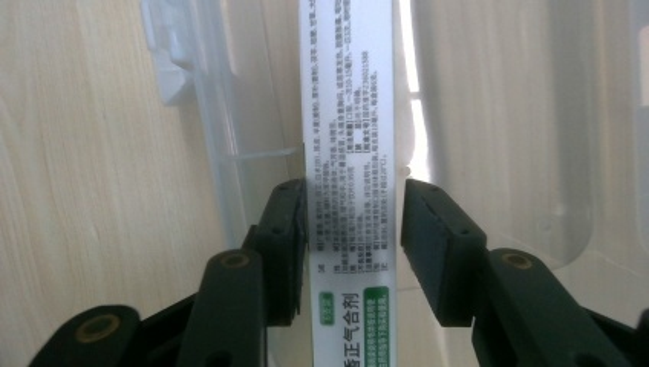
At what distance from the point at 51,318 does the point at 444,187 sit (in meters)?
0.264

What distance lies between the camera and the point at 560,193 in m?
0.201

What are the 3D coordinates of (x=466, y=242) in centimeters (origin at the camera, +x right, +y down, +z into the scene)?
(3.0, 1.3, 7.1)

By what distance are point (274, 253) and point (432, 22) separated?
6.81 inches

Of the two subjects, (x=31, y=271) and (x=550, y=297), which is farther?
(x=31, y=271)

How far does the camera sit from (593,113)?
0.636 ft

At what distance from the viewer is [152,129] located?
197mm

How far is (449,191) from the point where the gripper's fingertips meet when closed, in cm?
11.1

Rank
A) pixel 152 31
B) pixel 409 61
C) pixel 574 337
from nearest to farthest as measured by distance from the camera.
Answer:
pixel 574 337 < pixel 152 31 < pixel 409 61

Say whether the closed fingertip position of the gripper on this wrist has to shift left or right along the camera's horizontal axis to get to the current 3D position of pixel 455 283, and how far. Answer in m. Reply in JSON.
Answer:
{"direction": "right", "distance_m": 0.020}

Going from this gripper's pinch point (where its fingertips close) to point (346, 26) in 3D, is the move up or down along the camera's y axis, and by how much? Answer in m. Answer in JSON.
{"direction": "up", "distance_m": 0.044}

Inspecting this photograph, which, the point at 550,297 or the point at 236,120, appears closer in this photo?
the point at 550,297

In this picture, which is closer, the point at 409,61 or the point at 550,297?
the point at 550,297

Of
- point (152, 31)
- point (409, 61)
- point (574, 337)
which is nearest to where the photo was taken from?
point (574, 337)

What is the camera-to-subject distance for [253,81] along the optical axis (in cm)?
19.3

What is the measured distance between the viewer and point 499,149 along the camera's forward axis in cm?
19.7

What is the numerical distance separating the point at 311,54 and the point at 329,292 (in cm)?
6.1

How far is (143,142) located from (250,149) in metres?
0.065

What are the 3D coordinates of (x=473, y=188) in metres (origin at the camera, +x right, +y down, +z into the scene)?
(0.091, 0.003, 0.201)

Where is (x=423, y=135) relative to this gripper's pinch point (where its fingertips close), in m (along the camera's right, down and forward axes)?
(0.050, -0.035, 0.084)

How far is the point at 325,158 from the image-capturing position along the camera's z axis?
84 millimetres

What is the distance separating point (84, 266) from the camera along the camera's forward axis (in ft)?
0.687

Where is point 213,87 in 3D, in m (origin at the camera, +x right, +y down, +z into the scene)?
(-0.064, -0.056, 0.194)

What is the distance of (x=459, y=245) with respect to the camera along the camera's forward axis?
7.1cm

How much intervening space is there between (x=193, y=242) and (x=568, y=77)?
24.4cm

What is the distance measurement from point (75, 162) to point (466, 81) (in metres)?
0.238

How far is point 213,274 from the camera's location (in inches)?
2.50
